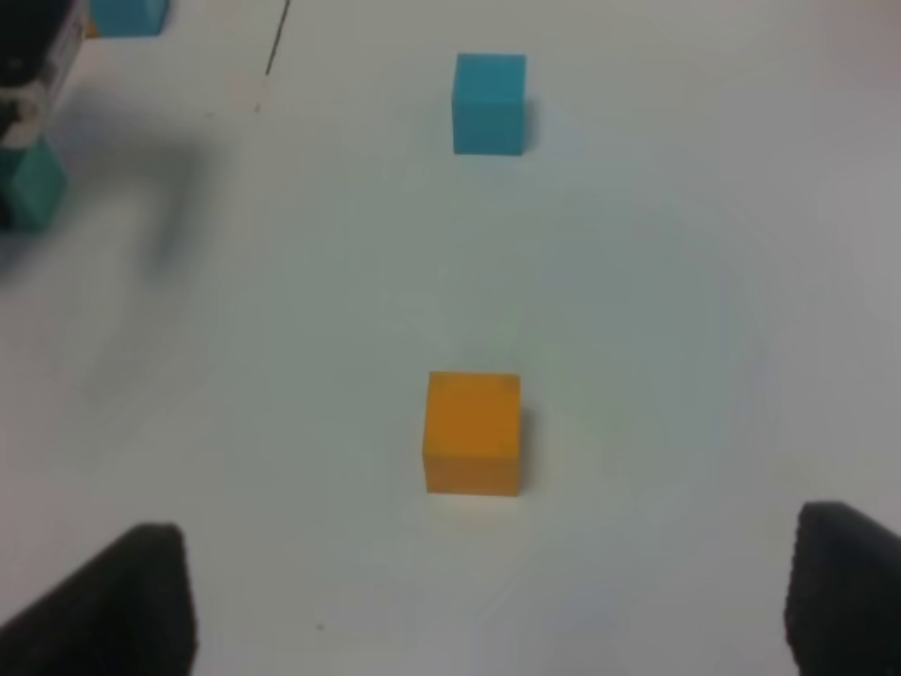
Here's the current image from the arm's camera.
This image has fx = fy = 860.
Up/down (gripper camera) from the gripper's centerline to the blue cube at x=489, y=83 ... up
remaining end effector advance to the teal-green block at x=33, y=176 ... 37.6 centimeters
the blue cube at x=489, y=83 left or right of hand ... right
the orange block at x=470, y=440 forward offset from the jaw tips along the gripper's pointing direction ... 21.1 centimeters
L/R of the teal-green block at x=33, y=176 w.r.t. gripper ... left
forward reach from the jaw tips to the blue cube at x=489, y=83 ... 40.6 centimeters
